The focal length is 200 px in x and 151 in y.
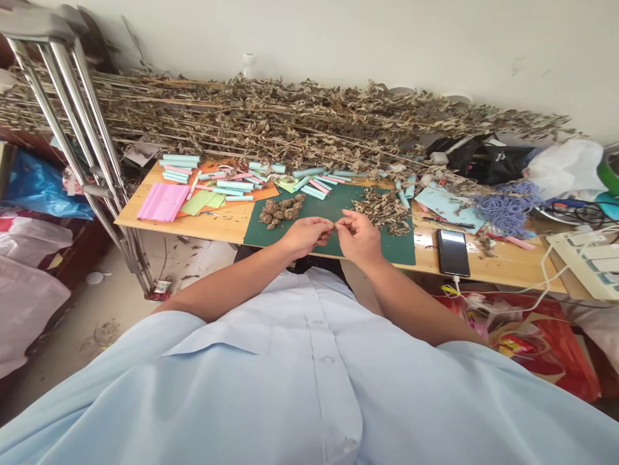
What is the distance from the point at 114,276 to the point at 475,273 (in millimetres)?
1582

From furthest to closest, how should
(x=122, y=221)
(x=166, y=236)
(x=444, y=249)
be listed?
1. (x=166, y=236)
2. (x=444, y=249)
3. (x=122, y=221)

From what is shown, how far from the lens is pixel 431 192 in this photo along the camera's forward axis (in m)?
0.62

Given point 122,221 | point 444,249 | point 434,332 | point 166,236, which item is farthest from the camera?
point 166,236

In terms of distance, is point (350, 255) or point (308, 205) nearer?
point (350, 255)

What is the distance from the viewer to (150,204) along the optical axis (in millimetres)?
480

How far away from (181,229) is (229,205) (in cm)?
14.9

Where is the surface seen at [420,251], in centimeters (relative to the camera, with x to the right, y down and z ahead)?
(29.3, 6.8, 59.2)

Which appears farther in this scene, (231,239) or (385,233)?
(385,233)

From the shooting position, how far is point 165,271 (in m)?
1.05

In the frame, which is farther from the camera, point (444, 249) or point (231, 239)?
point (444, 249)

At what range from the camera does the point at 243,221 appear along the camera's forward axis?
0.52 metres

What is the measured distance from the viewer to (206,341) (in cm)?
19.5

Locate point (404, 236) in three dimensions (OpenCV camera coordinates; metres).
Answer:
(0.254, 0.016, 0.596)

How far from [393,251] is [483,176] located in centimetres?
38.2

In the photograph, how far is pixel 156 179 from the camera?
1.730ft

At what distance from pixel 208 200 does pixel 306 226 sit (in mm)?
309

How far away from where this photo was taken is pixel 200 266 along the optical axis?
1091mm

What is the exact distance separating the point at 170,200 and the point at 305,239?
0.38 metres

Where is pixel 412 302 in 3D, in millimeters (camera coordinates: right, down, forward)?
(175, 160, 379)

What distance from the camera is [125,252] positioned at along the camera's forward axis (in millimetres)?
748

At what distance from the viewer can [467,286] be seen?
1322 mm

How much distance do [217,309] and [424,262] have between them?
1.713ft
